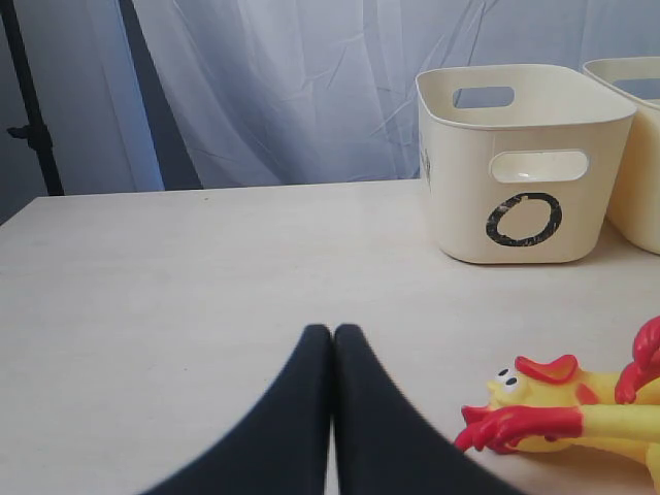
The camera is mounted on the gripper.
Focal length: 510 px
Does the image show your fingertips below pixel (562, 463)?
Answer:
No.
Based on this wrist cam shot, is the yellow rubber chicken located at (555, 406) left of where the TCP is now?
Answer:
No.
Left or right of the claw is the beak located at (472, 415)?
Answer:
Right.
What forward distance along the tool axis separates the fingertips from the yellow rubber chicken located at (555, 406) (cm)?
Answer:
11.1 cm.
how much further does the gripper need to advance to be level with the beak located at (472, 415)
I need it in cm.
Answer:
14.4 cm.
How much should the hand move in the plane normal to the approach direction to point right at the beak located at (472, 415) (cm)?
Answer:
8.4 cm right, 14.1 cm down.
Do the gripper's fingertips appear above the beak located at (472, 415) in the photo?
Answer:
Yes.
